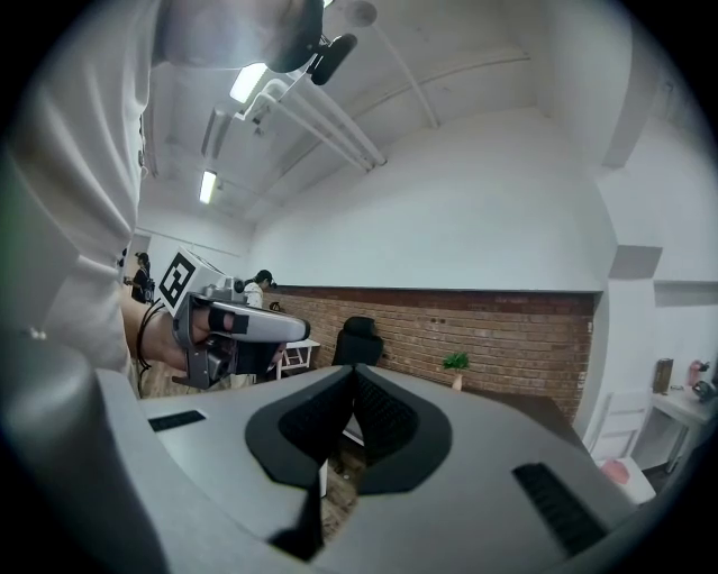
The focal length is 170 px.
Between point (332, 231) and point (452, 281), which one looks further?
point (332, 231)

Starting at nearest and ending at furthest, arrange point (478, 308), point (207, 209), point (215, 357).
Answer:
point (215, 357)
point (478, 308)
point (207, 209)

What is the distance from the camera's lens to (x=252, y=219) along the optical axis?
3.668m

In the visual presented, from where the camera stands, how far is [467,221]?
1.043 metres

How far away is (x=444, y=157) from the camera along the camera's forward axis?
3.939 ft

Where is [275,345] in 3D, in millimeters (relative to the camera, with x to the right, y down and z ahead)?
(-99, 70, 186)

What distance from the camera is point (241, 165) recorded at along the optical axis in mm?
1978

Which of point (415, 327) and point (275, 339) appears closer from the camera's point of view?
point (275, 339)

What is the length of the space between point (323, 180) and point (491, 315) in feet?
8.864

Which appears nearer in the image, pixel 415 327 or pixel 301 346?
pixel 415 327

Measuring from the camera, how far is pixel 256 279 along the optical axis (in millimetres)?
1698

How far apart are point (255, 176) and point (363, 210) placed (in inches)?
84.50

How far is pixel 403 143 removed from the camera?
1.508 meters

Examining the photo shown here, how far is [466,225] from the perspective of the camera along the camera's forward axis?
1047 mm

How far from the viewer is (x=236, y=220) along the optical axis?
3496 millimetres

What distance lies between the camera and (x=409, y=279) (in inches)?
49.63

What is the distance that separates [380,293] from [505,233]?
109.8 cm

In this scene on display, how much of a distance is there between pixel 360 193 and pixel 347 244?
617mm

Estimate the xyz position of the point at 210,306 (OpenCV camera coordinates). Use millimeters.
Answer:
(-167, 22, 156)

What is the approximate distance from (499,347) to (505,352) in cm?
4.9

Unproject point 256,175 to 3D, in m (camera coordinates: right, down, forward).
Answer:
(-1.696, -1.836, 2.265)

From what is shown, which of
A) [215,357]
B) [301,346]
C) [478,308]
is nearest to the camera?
[215,357]

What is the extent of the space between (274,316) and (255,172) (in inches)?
124.99
